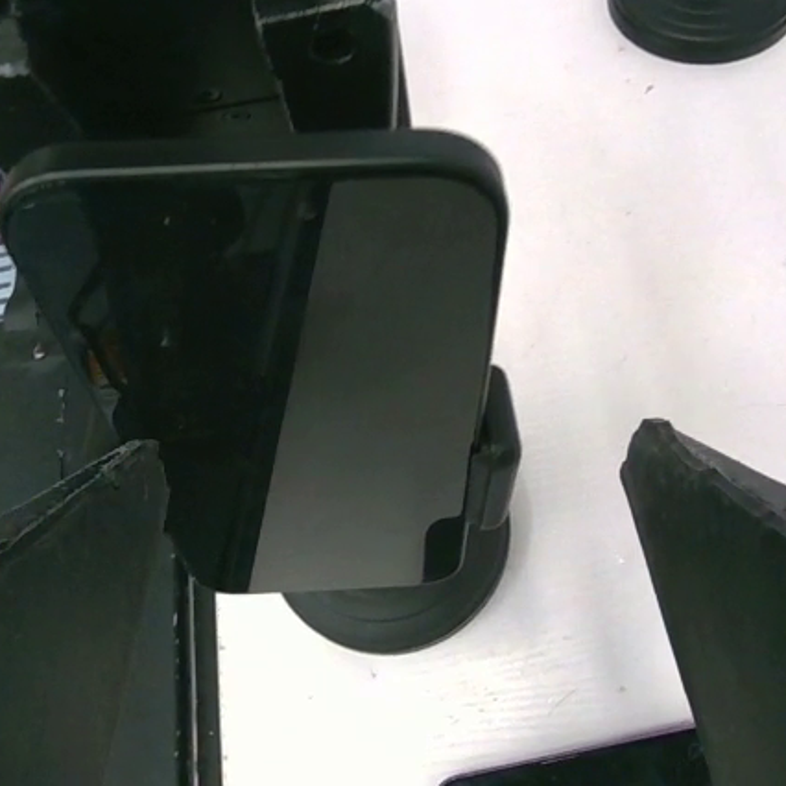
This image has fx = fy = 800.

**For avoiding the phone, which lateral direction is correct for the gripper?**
right

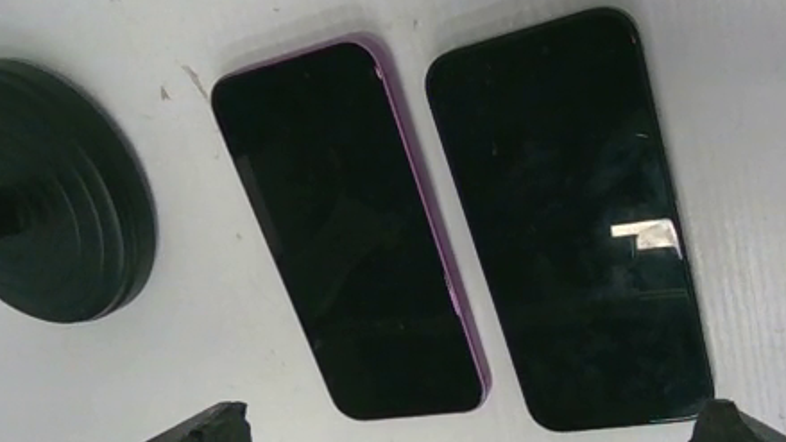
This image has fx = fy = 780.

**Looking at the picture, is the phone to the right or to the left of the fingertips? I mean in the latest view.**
right

